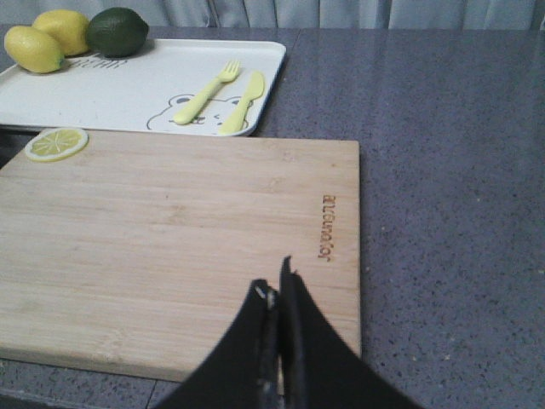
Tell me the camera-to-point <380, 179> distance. 380 mm
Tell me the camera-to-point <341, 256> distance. 288 mm
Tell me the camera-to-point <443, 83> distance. 523 mm
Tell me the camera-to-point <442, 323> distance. 263 mm
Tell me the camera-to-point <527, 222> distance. 328 mm
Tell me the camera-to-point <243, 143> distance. 407 mm
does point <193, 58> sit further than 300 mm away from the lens yes
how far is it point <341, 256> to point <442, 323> 74 mm
